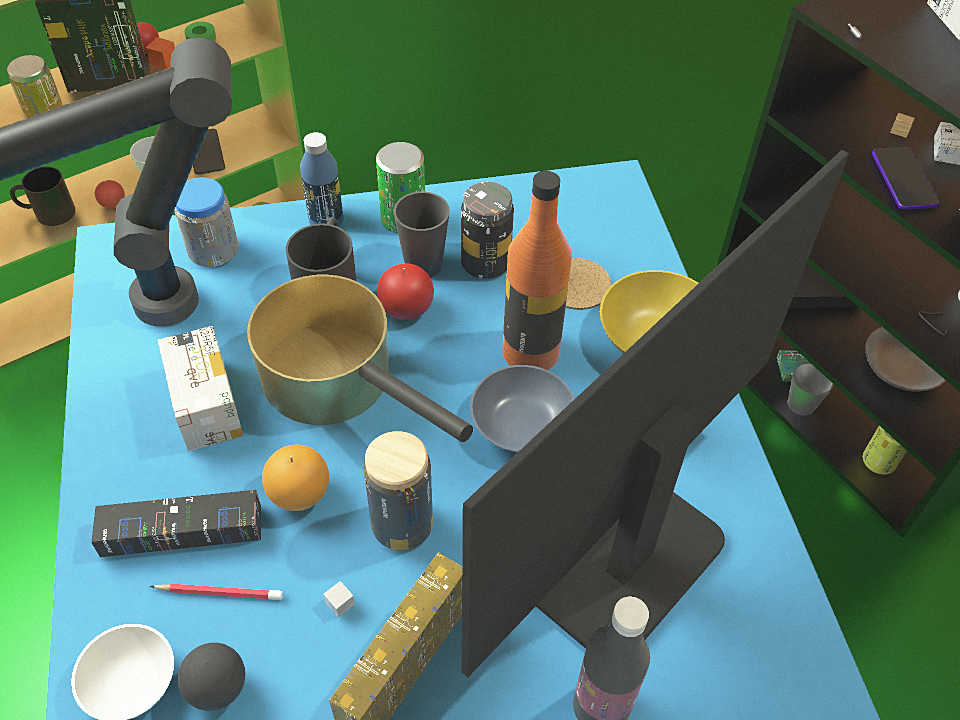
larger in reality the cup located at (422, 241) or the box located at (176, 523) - the box
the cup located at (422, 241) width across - 0.07 m
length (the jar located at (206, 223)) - 0.12 m
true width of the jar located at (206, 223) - 0.07 m
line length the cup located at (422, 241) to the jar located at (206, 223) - 0.29 m
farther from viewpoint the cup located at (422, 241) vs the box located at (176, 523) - the cup
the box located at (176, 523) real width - 0.06 m
